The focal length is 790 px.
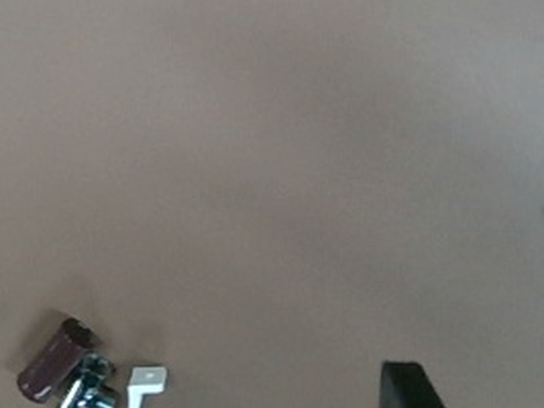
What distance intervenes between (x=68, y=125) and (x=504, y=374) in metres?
0.384

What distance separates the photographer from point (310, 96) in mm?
555

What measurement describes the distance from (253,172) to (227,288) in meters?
0.093

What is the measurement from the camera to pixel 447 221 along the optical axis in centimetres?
59.8

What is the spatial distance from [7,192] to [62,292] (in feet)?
0.287

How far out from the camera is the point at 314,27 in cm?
53.7

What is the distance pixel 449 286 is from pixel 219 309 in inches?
6.82

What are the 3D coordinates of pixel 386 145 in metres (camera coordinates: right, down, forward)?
(0.080, -0.043, 0.573)

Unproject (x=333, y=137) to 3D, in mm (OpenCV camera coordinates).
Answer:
(42, -48, 567)

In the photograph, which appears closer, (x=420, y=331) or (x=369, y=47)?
(x=369, y=47)

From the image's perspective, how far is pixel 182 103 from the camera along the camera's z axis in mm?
548

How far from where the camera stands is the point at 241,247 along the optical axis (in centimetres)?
59.2

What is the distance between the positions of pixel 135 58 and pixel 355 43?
0.152m

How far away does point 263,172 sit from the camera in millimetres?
572

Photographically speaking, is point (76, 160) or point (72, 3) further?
point (76, 160)

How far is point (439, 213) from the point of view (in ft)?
1.951

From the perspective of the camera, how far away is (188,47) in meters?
0.535

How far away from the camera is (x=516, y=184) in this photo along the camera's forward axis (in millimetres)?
592

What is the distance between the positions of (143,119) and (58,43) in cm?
7.9

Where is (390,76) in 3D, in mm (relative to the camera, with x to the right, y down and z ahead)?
(81, -90, 554)

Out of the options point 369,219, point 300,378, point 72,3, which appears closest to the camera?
point 72,3

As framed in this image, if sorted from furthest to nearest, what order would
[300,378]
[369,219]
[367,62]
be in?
1. [300,378]
2. [369,219]
3. [367,62]

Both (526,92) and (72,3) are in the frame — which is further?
(526,92)
